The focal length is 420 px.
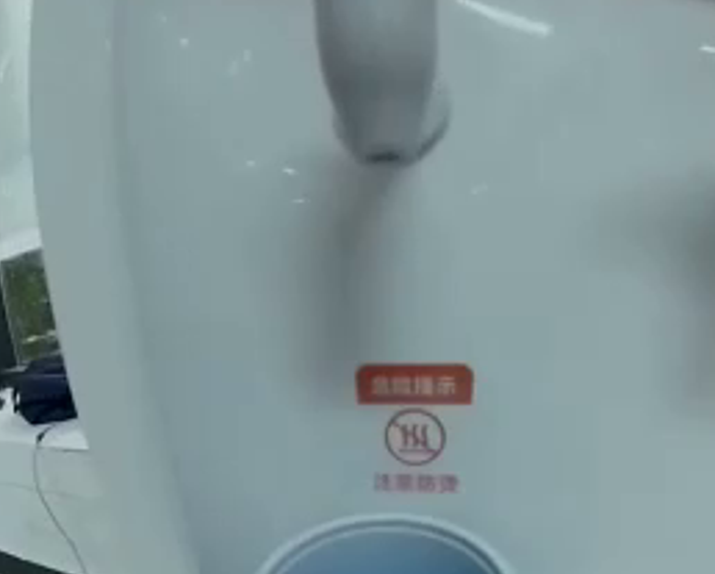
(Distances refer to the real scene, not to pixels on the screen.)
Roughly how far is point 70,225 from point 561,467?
0.500ft

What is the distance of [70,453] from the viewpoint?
1.793ft

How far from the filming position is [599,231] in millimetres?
105

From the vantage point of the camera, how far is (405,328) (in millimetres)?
112

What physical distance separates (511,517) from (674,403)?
59 millimetres

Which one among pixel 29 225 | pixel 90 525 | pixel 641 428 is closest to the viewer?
pixel 641 428

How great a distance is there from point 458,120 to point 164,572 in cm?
16.1

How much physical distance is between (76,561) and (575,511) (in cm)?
85.5

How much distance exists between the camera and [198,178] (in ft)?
0.39

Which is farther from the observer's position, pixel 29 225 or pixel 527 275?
pixel 29 225

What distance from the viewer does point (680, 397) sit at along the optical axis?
0.325 ft

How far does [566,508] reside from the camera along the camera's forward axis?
0.339 feet

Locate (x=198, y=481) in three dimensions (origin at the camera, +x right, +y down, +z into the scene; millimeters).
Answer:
(-52, 58, 119)

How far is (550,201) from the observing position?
0.11 metres

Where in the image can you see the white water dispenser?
(602, 295)

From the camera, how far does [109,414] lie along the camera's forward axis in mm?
110

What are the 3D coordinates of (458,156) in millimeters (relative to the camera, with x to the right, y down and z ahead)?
(25, -34, 110)

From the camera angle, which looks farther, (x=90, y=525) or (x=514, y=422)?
(x=90, y=525)
